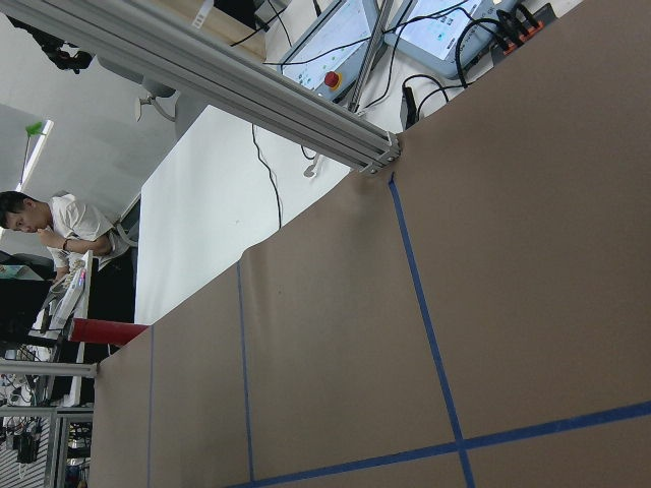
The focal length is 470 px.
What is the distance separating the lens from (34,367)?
1297mm

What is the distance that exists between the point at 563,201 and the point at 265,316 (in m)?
0.52

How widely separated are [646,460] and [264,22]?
49.95 inches

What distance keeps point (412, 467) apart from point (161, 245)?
120.7cm

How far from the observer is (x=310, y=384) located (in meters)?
0.69

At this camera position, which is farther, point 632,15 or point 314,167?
point 314,167

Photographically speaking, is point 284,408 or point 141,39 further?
point 284,408

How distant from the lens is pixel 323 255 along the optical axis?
2.398ft

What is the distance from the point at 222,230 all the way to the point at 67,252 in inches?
68.59

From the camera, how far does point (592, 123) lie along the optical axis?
1.525 feet

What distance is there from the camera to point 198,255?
130.3 cm

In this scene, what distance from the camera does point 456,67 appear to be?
711 millimetres

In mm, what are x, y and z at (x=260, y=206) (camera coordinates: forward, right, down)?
(1110, -154, -84)

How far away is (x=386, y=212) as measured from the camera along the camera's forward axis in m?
0.65

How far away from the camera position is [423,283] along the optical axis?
1.898 ft

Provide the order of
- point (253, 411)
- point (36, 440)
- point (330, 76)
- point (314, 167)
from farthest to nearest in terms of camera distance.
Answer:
point (36, 440) → point (314, 167) → point (330, 76) → point (253, 411)

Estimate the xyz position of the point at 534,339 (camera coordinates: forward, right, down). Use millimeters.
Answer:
(464, 206, 96)

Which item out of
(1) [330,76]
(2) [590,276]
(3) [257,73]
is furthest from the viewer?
(1) [330,76]

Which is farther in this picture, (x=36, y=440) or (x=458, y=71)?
(x=36, y=440)

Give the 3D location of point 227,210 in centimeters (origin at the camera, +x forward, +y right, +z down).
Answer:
(123.3, -25.9, -8.2)

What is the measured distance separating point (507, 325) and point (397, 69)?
53.8cm

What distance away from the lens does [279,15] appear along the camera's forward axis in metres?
1.22

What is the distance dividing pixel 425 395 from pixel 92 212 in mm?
2413
